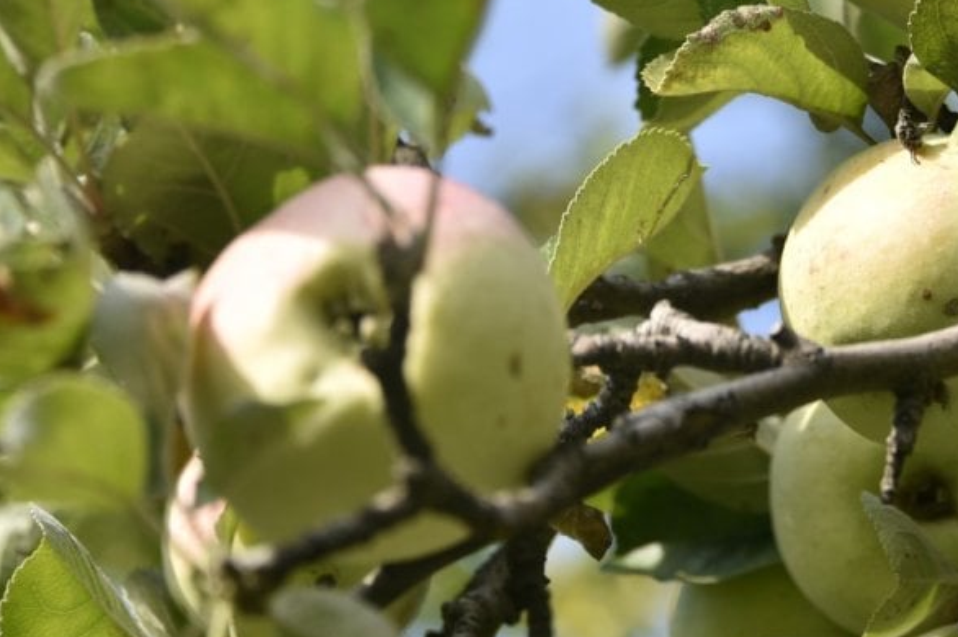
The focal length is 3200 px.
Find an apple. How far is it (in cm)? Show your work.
Position in the image: (317, 378)
Edge pixels: (196, 445), (545, 268)
Span in the image = sqrt((545 - 196)**2 + (445 - 268)**2) = 391 px
Real span ~ 6.5 cm
Depth = focal length * real span / span in the image = 3200 * 6.5 / 391 = 53.2 cm
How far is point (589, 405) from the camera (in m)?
0.66
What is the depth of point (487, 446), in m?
0.53
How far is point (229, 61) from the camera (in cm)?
51.2
